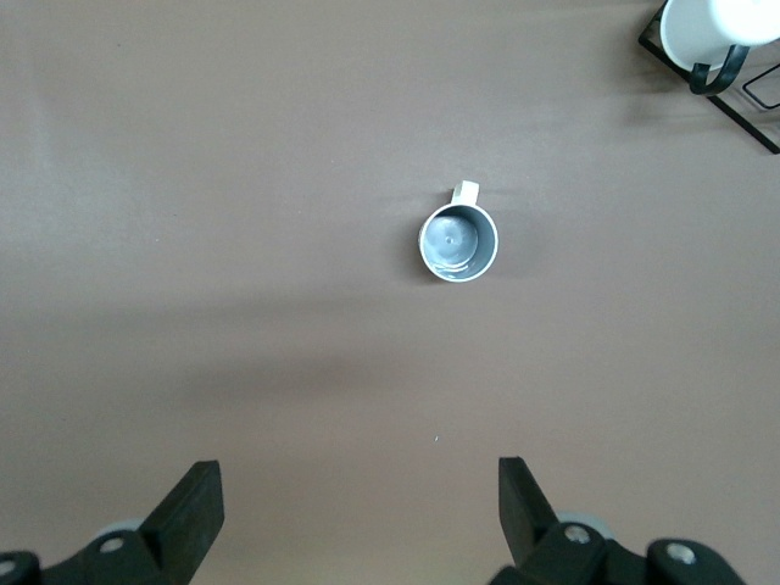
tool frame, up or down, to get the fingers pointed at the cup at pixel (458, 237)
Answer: up
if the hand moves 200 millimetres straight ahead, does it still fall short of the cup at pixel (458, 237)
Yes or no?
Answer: yes
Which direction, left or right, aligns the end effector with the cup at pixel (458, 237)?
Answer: right
